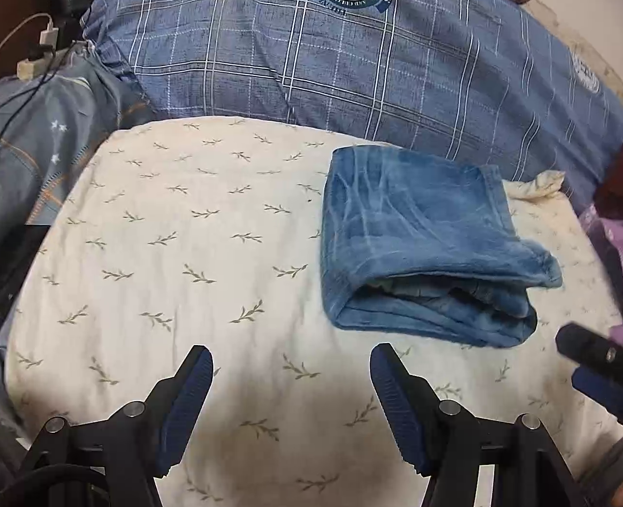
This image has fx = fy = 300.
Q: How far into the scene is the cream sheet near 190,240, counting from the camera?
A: 12.0 inches
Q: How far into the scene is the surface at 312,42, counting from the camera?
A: 20.2 inches
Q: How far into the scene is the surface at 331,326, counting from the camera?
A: 10.5 inches
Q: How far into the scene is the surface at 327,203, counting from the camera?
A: 12.6 inches
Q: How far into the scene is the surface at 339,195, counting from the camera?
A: 12.5 inches
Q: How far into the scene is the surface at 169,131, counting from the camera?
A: 18.2 inches
